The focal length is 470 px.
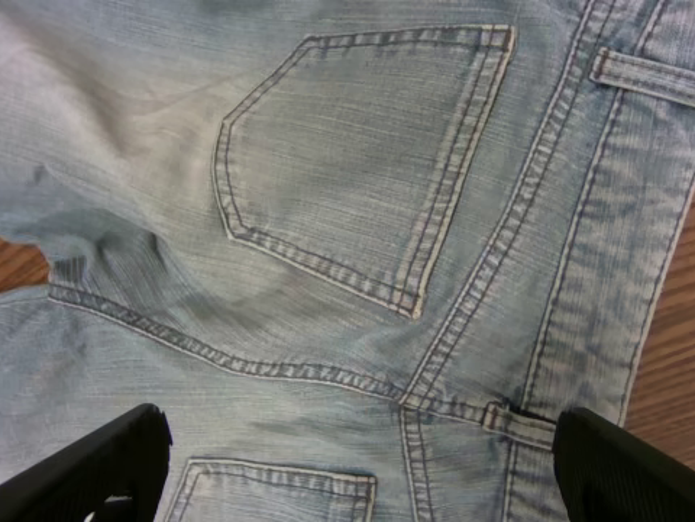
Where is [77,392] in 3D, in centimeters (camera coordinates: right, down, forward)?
(-16.8, 8.2, 29.6)

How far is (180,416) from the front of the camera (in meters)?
0.274

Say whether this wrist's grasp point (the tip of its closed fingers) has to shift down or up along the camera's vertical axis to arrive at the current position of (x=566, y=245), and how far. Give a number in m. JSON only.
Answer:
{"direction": "up", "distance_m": 0.042}

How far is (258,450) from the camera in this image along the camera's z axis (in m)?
0.258

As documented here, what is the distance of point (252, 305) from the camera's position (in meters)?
0.263

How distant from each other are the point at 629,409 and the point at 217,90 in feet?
0.879

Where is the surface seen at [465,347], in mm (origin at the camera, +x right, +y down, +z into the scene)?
(58, 42, 228)

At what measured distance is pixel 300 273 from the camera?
25.6 centimetres

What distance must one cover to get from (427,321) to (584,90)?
0.133 meters

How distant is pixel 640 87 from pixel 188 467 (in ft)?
1.003

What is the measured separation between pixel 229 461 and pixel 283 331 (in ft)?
0.262

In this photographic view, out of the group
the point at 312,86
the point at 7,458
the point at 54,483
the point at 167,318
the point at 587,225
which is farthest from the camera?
the point at 7,458

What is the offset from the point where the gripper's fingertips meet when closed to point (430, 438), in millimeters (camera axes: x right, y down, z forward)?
(39, 53, 136)

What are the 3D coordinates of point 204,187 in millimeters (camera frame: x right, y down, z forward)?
(-81, -42, 269)

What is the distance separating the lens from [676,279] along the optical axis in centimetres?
20.3

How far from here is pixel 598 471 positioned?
77 mm

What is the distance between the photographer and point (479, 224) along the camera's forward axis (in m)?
0.229

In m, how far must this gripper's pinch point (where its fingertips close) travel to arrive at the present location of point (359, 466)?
0.163

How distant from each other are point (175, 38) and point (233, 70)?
0.042m

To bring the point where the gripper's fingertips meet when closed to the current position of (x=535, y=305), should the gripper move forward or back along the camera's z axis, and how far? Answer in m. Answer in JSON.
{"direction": "forward", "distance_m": 0.125}

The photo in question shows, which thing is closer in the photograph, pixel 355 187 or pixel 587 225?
pixel 587 225

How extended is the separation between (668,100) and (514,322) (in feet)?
0.401

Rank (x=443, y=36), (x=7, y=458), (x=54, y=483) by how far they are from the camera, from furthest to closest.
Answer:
(x=7, y=458) > (x=443, y=36) > (x=54, y=483)

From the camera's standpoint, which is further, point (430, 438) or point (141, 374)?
point (141, 374)

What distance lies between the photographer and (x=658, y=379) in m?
0.203

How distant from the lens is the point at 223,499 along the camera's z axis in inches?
10.36
